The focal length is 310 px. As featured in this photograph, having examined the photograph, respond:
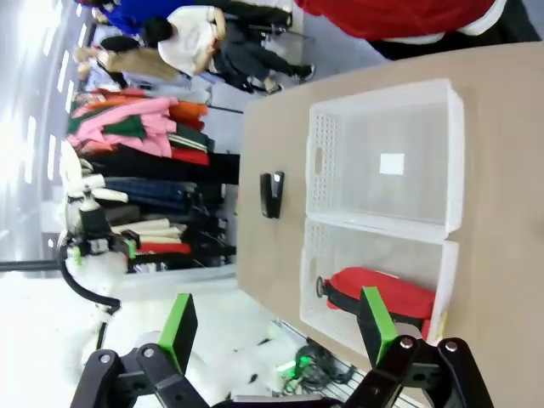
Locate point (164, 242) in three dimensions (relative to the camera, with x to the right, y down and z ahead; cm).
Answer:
(-71.1, 22.1, 192.8)

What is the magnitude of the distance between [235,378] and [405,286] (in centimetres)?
61.5

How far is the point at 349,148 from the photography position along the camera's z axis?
58.3 centimetres

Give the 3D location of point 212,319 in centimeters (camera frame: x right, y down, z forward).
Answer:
(-40.1, 72.6, 191.5)

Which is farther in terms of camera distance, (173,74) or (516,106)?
(173,74)

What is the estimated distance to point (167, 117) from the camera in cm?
166.0

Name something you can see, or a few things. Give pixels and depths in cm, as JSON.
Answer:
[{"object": "stapler", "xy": [270, 194], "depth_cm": 76.3}, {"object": "empty basket", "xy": [382, 156], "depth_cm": 51.6}, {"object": "pouch", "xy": [401, 297], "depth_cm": 41.0}]

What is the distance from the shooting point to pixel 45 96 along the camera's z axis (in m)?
3.198

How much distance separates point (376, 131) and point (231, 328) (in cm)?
184.2

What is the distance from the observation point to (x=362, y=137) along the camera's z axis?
1.818ft

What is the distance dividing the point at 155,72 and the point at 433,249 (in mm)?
2656

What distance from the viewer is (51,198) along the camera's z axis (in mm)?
3611

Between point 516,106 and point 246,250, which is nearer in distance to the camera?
point 516,106

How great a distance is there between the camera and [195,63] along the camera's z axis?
1.939m

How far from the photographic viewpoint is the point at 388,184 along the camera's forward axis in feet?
1.668

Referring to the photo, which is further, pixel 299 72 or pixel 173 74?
pixel 173 74

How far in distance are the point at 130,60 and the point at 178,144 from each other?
1.189 meters

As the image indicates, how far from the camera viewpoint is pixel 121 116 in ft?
4.985
